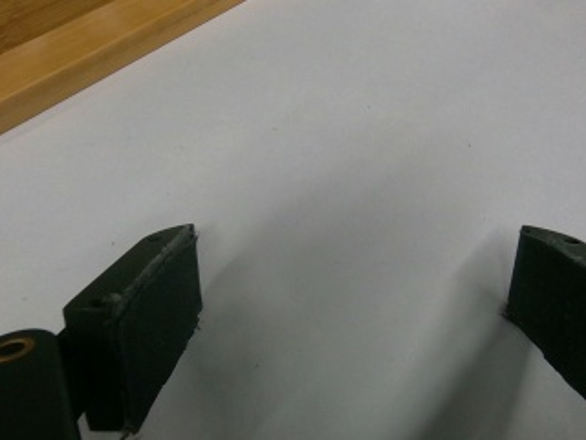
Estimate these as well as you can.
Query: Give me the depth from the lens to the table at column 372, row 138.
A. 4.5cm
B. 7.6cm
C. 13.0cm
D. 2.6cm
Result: C
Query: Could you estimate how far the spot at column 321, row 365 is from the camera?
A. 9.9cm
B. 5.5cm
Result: A
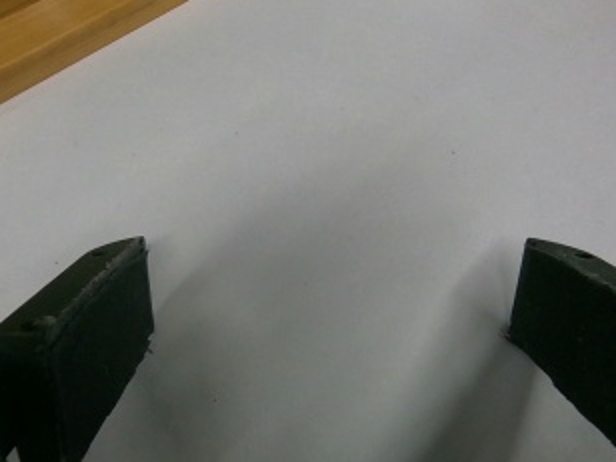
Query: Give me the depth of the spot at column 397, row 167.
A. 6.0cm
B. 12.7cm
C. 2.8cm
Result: B
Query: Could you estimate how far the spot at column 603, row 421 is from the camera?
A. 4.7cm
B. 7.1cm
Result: B
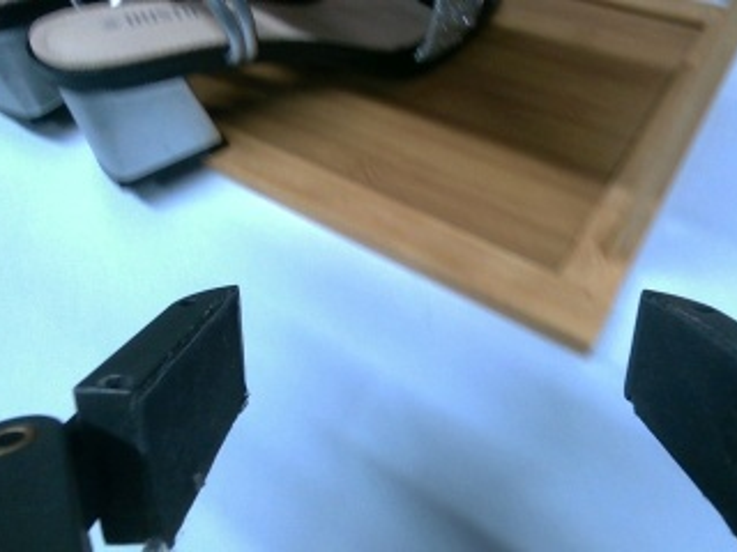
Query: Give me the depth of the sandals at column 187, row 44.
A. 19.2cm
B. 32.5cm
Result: A
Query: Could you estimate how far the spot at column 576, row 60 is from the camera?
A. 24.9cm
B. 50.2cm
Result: A
